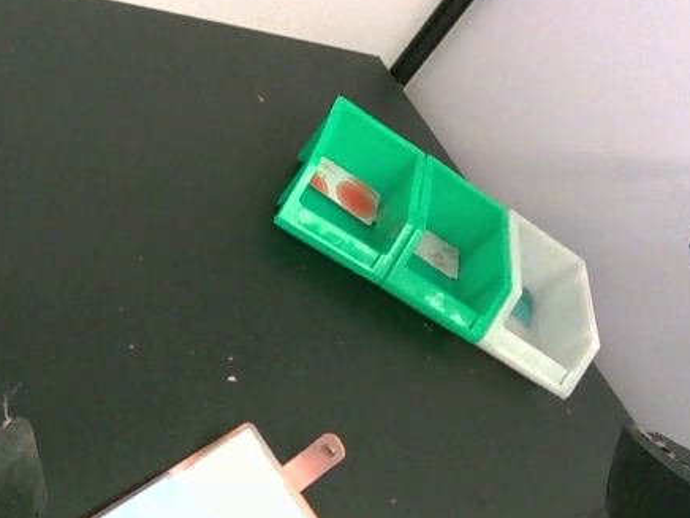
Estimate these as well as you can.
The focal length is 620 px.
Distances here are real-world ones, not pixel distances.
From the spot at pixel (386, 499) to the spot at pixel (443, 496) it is 6.1 centimeters.
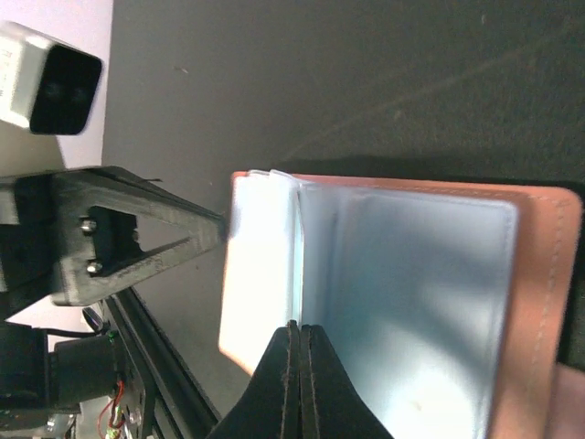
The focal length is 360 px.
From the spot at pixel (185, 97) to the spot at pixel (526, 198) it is 25.7 centimeters.
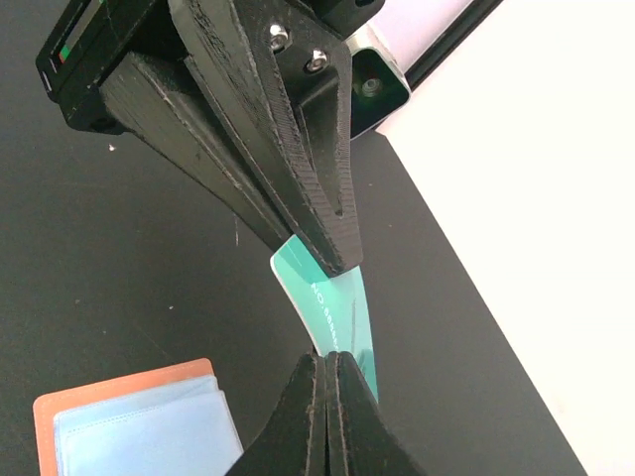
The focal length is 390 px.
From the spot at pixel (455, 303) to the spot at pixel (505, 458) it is 21.7 centimeters.
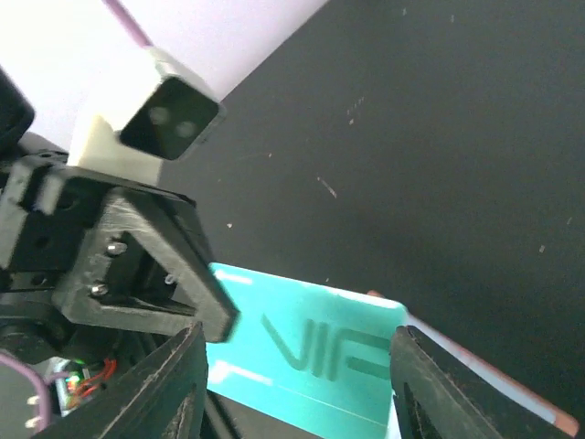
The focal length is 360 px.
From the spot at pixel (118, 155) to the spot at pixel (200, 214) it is 30.1 centimeters.
